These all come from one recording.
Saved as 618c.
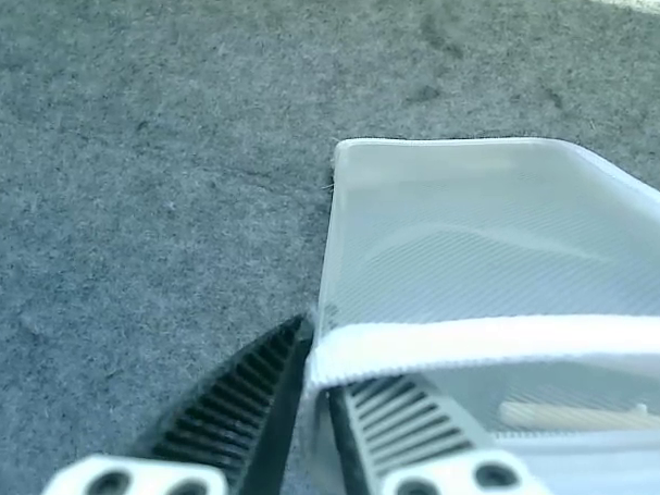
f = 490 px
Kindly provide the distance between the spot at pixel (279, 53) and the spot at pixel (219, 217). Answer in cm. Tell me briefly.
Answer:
Looks like 10.8 cm.
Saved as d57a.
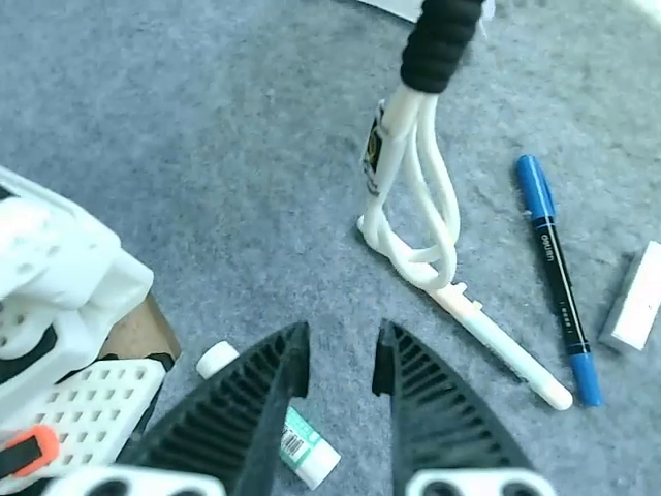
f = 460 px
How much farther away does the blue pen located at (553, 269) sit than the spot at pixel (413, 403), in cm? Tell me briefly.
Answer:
Something like 15.2 cm.
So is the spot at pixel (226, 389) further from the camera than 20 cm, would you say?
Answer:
No
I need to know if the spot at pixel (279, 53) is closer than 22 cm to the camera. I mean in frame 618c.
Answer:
No
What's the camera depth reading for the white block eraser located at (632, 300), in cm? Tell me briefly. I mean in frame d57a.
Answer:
I'd estimate 23.4 cm.
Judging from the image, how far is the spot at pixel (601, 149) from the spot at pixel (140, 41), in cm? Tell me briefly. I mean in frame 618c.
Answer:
About 28.1 cm apart.
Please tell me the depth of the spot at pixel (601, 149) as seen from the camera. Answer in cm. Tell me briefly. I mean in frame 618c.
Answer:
Estimated at 27.5 cm.
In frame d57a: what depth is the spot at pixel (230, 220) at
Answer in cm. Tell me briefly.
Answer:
Maybe 26.7 cm.
